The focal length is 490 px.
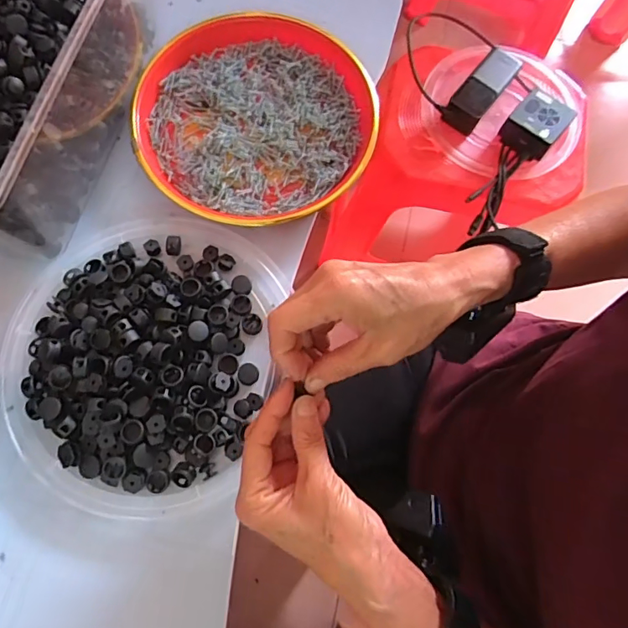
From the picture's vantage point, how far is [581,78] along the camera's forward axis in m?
1.474

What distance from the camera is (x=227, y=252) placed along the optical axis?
1.377 ft

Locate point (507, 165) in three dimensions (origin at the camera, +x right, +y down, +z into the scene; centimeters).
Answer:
(29.0, -22.4, 74.8)

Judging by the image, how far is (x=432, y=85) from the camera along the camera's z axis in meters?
0.774

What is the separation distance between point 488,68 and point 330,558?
730mm

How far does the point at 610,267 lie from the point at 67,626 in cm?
46.5

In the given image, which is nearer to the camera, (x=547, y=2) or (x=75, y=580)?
(x=75, y=580)

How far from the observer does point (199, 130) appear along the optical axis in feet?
1.478

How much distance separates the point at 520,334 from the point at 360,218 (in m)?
0.416

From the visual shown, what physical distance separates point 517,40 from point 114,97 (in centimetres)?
144.6

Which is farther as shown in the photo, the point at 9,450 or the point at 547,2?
the point at 547,2

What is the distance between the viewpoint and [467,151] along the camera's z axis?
0.756 m

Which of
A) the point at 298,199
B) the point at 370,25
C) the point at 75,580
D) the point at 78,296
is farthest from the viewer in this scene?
the point at 370,25

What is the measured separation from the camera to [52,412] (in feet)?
1.181

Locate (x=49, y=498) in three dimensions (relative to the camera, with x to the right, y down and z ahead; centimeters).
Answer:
(-19.5, 13.5, 35.3)

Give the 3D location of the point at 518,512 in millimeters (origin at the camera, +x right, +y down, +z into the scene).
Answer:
(158, 153, 399)

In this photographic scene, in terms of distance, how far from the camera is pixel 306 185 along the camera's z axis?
0.441 m

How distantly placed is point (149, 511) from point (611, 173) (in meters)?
1.483

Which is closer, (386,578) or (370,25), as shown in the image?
(386,578)

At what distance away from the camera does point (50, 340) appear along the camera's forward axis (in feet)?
1.206

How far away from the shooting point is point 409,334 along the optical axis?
0.288 meters

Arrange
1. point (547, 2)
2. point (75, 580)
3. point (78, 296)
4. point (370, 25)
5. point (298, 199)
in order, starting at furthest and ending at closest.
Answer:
point (547, 2) → point (370, 25) → point (298, 199) → point (78, 296) → point (75, 580)
